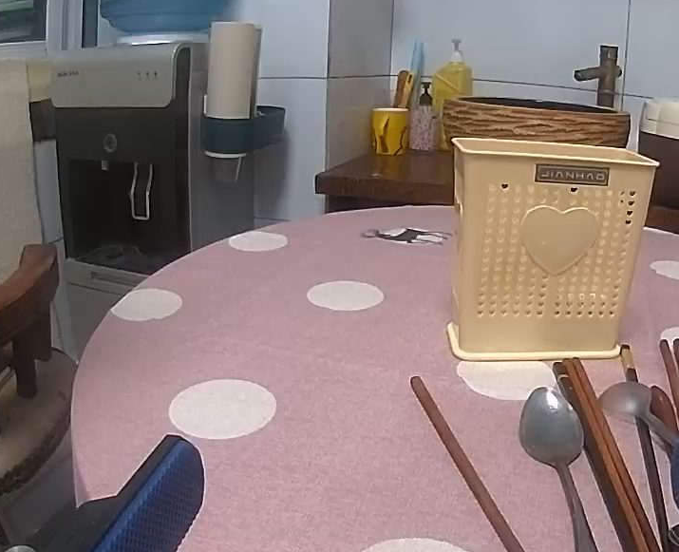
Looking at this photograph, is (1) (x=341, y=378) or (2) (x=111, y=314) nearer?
(1) (x=341, y=378)

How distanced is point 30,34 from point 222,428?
1.047 m

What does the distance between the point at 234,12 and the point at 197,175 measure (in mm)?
381

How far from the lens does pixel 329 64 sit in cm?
108.6

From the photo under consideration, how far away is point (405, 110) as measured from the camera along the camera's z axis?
4.336 ft

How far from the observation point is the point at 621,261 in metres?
0.383

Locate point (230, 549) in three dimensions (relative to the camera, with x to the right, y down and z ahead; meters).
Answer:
(-0.055, 0.127, 0.250)

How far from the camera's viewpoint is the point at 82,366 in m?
0.409

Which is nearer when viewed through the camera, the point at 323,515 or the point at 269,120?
the point at 323,515

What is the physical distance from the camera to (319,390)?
383 millimetres

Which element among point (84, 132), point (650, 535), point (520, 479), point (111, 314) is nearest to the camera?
point (650, 535)

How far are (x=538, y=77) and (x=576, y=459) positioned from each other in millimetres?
1210

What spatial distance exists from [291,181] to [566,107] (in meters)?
0.646

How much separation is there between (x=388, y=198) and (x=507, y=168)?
0.701m

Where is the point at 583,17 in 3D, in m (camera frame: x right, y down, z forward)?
(0.566, -0.627, 1.211)

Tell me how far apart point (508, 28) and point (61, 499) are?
52.17 inches

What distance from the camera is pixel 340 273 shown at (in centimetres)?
59.2

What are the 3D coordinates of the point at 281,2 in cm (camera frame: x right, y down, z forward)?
(-13.2, -54.2, 107.4)

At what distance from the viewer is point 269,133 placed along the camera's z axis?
1036 millimetres

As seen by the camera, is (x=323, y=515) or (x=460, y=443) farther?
(x=460, y=443)

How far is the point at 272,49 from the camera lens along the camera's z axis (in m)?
1.116

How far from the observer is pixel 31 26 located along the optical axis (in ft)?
3.275

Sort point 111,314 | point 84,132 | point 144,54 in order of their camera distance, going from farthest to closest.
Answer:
point 84,132
point 144,54
point 111,314
